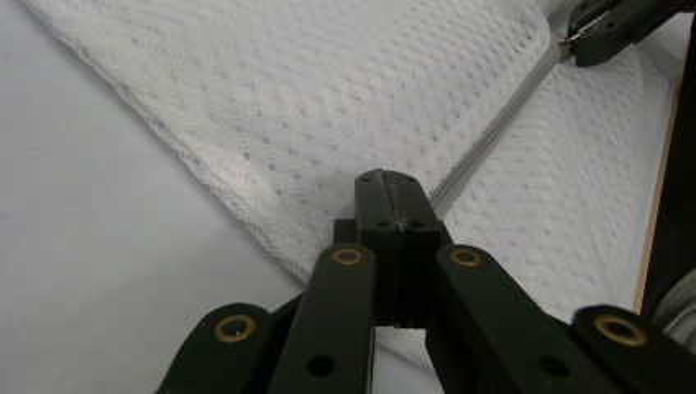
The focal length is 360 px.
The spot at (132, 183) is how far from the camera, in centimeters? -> 9.3 centimeters
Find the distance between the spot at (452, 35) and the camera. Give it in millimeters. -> 155 millimeters
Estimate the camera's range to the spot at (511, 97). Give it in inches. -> 6.3 inches
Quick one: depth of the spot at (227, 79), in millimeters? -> 109 millimeters
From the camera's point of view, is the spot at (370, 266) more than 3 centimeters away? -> Yes
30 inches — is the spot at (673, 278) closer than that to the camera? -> Yes
